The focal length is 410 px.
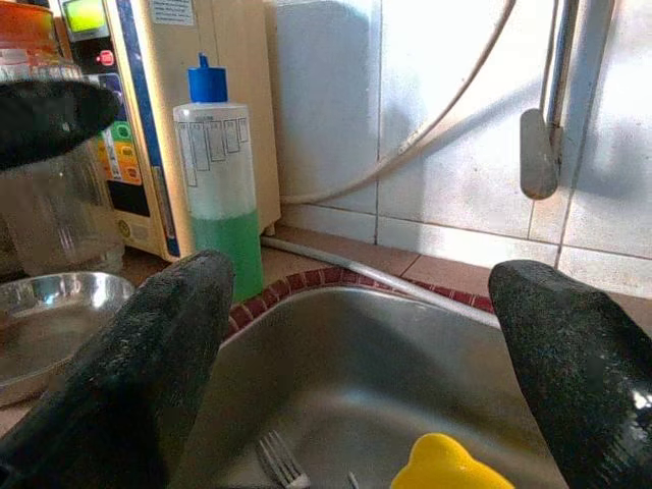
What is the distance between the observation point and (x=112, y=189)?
415 mm

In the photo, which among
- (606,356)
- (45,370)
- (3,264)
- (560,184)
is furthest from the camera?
(3,264)

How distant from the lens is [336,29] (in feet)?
1.393

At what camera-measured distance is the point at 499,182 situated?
387 mm

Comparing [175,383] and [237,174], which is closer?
[175,383]

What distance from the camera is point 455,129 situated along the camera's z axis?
39.1 cm

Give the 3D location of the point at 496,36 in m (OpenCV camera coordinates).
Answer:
(0.122, -0.144, 0.291)

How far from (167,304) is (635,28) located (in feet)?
1.249

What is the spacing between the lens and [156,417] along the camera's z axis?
0.199 feet

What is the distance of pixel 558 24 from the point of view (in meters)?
0.302

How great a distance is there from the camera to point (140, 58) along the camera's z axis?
328 mm

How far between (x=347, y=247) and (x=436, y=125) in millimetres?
166

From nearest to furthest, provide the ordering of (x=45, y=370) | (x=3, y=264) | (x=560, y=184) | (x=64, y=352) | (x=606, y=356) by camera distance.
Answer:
(x=606, y=356) < (x=45, y=370) < (x=64, y=352) < (x=560, y=184) < (x=3, y=264)

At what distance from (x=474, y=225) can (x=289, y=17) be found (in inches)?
11.77

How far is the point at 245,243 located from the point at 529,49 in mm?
288

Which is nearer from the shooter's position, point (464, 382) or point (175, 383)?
point (175, 383)

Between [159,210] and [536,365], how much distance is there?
366mm

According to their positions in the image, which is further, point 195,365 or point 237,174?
point 237,174

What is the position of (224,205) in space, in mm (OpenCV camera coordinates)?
(-82, -27, 337)

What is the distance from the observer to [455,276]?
0.409 metres

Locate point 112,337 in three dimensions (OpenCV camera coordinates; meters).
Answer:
(-0.033, 0.015, 0.063)

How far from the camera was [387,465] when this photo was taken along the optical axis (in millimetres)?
375

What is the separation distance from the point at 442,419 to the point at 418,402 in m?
0.027
